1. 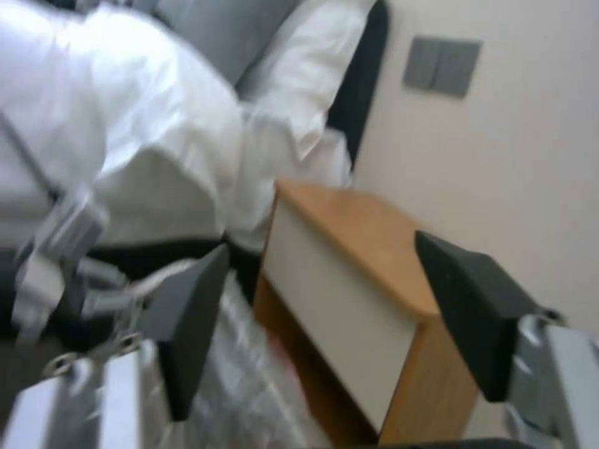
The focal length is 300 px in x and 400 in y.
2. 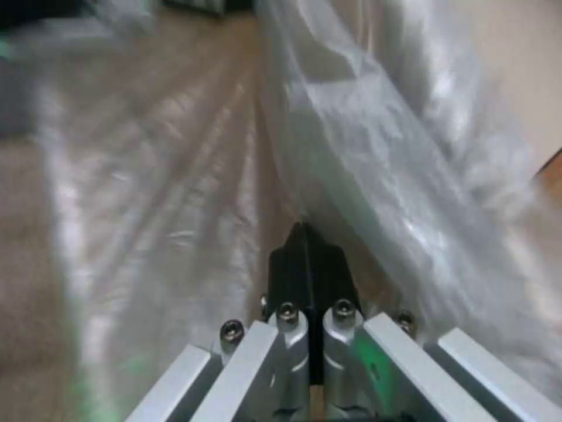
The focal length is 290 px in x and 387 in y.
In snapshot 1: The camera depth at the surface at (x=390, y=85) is 33 inches.
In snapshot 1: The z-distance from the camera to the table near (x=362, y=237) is 21 inches.
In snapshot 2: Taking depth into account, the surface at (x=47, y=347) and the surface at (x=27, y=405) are 2 inches apart.
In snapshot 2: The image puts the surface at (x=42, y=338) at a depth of 15 inches.
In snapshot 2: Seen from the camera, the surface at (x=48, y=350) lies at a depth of 14 inches.
